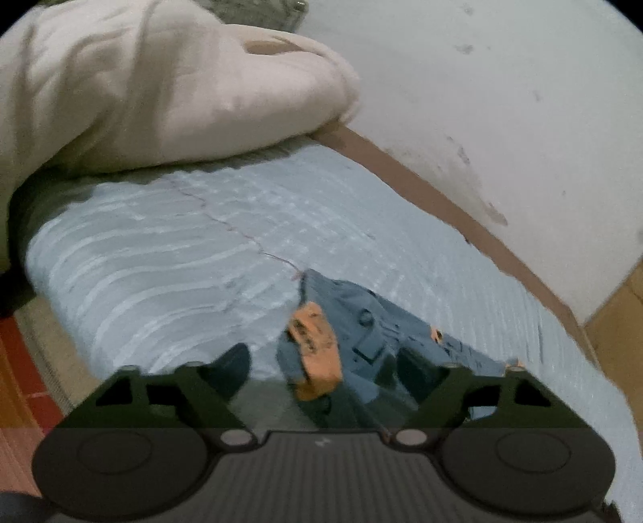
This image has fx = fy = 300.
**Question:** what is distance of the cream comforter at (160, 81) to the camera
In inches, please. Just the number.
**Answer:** 7.3

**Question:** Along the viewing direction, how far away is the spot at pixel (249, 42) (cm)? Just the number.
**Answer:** 62.1

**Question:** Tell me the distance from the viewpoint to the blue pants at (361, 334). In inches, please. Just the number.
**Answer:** 7.1

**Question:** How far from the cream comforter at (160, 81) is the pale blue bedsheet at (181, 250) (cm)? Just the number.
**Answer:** 15.5

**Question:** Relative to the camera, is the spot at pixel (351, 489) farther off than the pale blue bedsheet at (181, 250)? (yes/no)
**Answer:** No.

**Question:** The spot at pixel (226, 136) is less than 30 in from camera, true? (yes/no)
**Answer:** Yes.

